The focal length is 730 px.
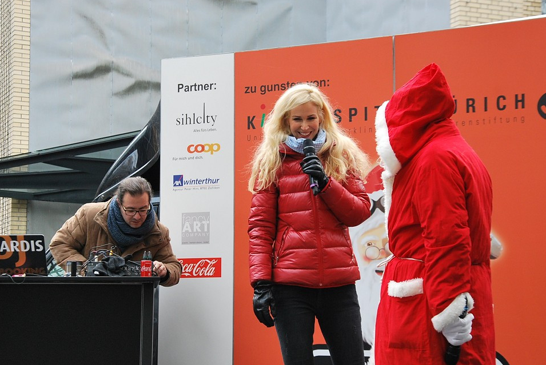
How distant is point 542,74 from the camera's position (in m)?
4.87

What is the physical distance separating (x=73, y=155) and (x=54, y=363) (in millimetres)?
8632

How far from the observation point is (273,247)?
3924mm

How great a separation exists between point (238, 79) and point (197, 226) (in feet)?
3.94

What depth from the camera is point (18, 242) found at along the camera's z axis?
4.10 m

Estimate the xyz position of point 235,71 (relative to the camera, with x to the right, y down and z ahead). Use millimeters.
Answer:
(-296, -876, 5727)

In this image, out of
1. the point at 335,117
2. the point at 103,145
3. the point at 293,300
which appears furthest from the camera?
the point at 103,145

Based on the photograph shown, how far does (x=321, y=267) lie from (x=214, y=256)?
203cm

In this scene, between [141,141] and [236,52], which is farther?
[141,141]

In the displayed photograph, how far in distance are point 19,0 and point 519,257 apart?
38.7 feet

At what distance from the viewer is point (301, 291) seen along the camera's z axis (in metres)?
3.76

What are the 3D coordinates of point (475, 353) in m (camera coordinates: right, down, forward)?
(0.81, 0.68, 2.89)

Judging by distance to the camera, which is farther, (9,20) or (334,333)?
(9,20)

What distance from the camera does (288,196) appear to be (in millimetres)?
3899

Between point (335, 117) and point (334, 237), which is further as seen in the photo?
point (335, 117)

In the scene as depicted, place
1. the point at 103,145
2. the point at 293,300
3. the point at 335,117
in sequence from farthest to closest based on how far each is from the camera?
the point at 103,145, the point at 335,117, the point at 293,300

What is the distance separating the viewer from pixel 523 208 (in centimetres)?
485

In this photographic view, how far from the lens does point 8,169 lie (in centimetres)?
1350

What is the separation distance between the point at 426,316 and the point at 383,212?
94.3 inches

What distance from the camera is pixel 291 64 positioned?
18.2 ft

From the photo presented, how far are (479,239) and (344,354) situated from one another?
1.12 m

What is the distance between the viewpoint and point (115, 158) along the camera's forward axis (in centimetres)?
1278

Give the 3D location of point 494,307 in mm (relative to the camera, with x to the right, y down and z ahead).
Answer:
(1466, 827, 4789)
